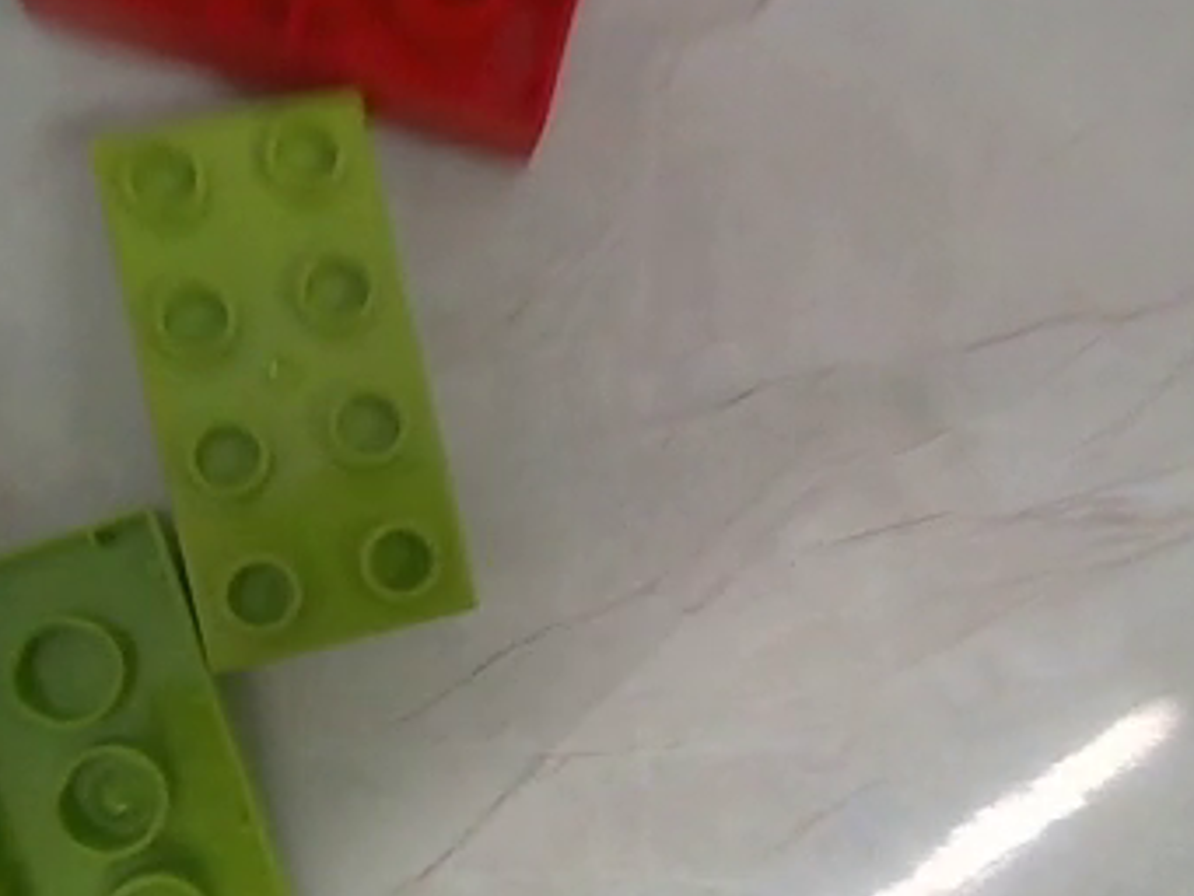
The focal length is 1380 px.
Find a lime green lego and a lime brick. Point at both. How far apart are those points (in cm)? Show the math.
Lime green lego: at (281, 365), depth ≈ 16.0 cm
Lime brick: at (64, 691), depth ≈ 16.1 cm
Gap across the image ≈ 4.6 cm
Depth gap = 16.1 - 16.0 = 0.1 cm
Distance = √(gap across the image² + depth gap²) = √(4.6² + 0.1²) = 4.6 cm
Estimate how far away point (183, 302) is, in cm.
15.8
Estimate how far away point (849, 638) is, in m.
0.192
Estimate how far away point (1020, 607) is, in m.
0.198
